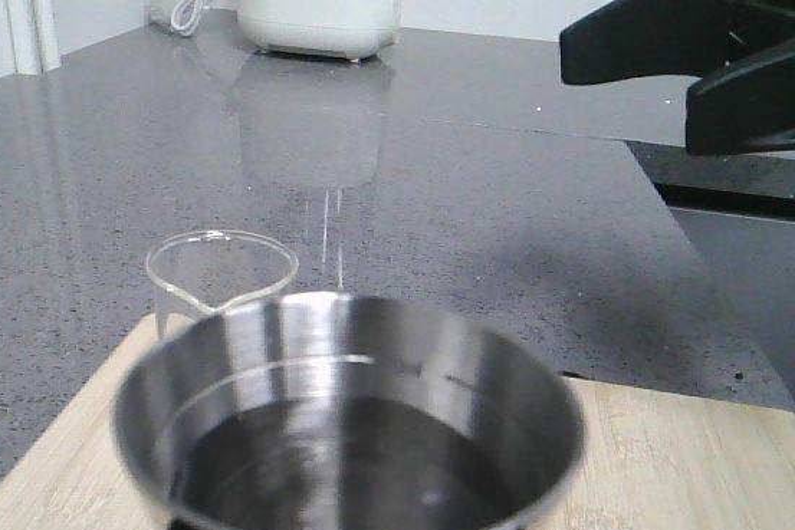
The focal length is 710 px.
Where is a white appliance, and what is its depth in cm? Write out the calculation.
Pixel: (350, 29)
Edges: (243, 30), (397, 30)
Apparent size = 397 − 243 = 154 px
Actual size ≈ 19.9 cm
Distance = focal length × actual size ÷ apparent size = 710 × 19.9 ÷ 154 = 91.7 cm
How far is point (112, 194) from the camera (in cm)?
48.9
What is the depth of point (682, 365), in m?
0.35
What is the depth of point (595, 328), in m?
0.38
